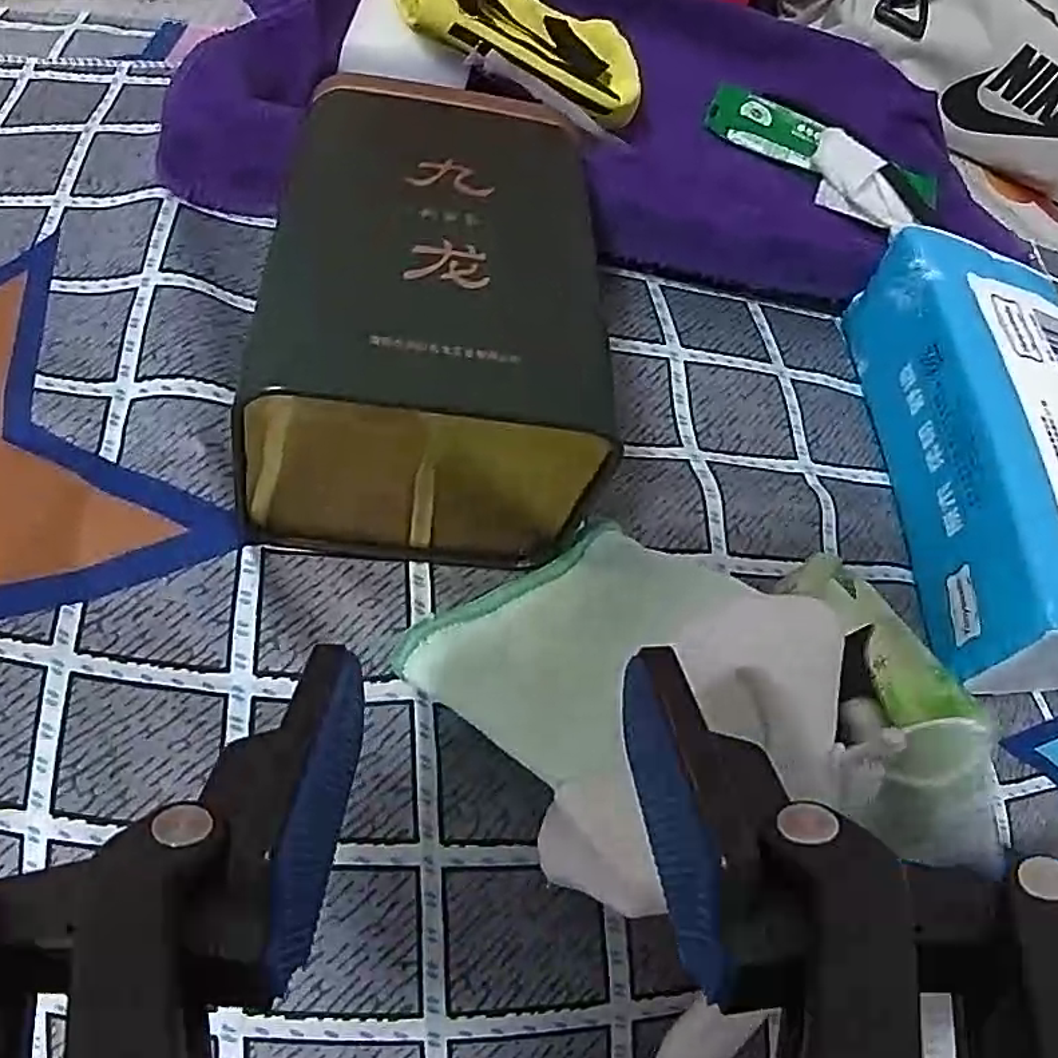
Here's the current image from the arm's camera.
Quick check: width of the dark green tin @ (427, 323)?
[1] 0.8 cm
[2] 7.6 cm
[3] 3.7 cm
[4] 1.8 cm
2
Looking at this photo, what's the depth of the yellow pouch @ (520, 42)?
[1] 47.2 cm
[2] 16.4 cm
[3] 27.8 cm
3
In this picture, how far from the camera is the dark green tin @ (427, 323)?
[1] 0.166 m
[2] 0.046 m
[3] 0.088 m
1
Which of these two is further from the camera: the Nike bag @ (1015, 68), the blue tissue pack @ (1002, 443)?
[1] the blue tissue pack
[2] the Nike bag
2
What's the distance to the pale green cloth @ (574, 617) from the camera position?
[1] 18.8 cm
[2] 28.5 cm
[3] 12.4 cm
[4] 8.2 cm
1
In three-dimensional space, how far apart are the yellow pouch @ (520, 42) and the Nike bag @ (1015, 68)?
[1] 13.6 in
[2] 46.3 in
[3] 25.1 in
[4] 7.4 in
1
